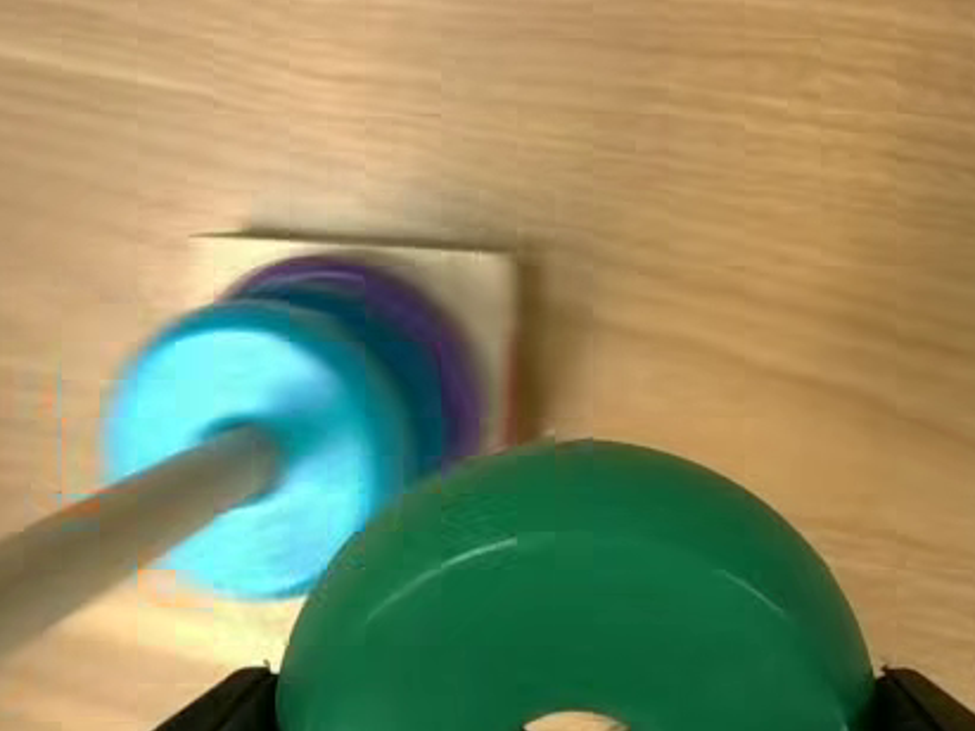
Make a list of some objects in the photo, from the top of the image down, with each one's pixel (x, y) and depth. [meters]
- purple ring: [380, 290]; 0.216 m
- blue ring: [406, 361]; 0.203 m
- blue ring: [342, 430]; 0.180 m

